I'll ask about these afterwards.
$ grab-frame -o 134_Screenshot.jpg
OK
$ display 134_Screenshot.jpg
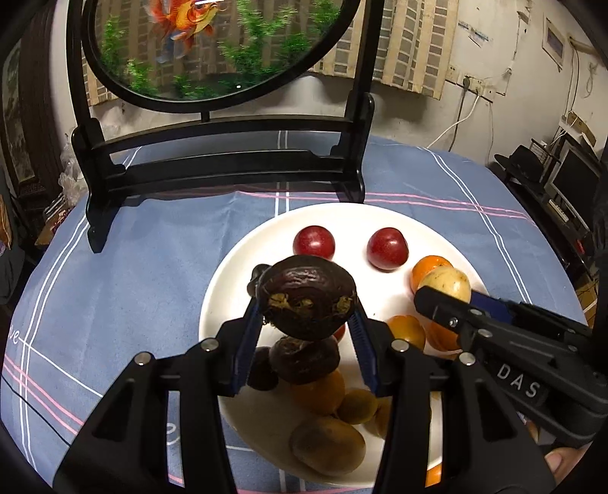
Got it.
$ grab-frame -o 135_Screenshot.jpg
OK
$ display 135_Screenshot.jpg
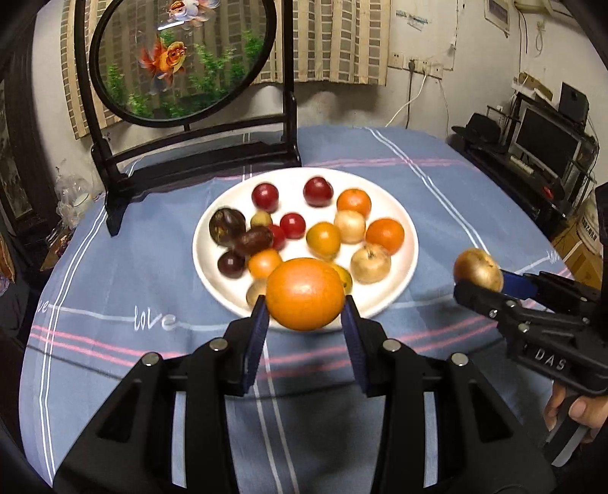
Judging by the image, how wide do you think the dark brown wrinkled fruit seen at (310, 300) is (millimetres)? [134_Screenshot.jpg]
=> 44
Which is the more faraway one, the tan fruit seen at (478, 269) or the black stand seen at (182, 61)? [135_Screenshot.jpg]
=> black stand
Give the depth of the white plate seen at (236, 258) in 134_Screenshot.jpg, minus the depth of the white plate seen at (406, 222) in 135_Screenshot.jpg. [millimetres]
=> -72
